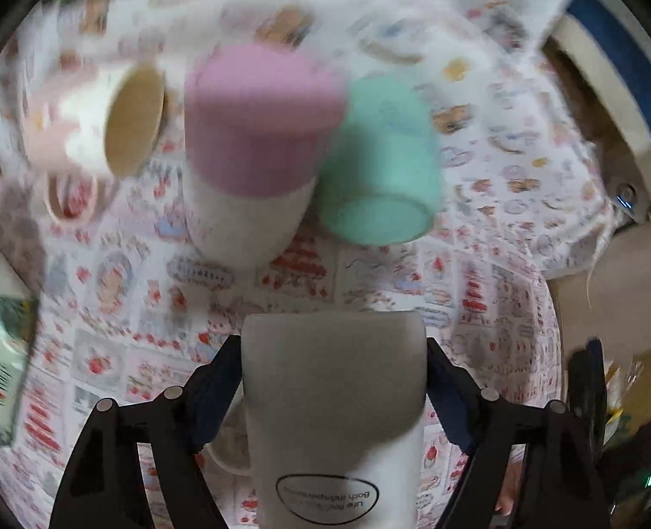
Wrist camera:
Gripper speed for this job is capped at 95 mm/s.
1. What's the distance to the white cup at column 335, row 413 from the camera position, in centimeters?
Estimated at 8 cm.
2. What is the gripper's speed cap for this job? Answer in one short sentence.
The gripper's speed is capped at 95 mm/s.
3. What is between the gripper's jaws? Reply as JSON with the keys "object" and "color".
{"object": "mug", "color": "white"}
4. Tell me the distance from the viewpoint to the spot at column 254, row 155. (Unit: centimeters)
Its depth is about 8 cm.
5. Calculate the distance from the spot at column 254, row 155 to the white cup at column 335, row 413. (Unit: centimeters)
It comes to 9 cm.
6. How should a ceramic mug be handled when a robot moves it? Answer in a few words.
Grip gently and avoid knocking it.
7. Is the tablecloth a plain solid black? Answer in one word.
No
